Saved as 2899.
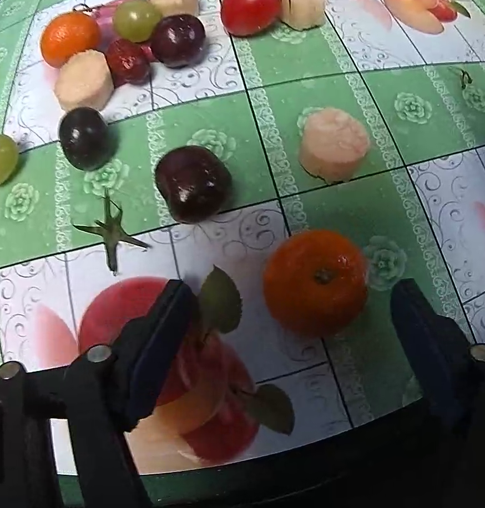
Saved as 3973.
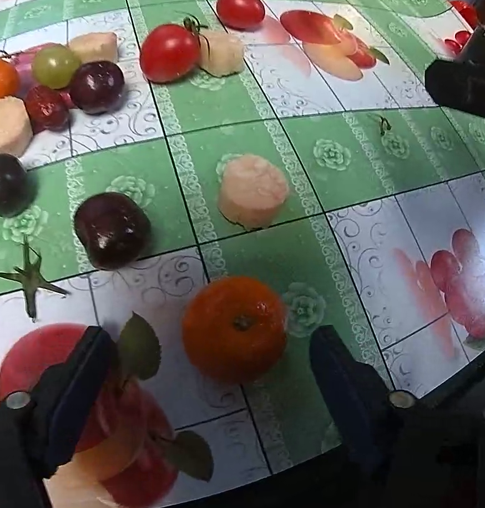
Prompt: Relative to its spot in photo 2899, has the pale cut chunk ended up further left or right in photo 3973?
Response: left

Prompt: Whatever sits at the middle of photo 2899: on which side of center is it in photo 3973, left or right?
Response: left

